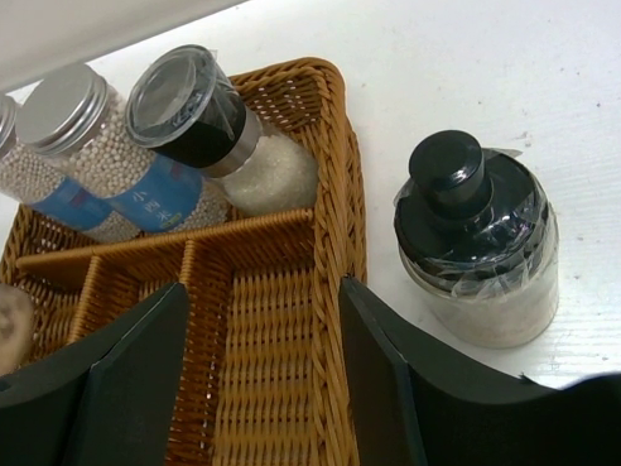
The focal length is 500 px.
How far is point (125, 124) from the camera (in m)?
0.275
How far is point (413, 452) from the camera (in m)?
0.067
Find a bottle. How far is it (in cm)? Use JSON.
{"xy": [473, 215], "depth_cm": 18.0}
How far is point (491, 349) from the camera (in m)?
0.265
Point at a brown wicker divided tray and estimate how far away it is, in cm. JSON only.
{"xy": [260, 450], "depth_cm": 28.9}
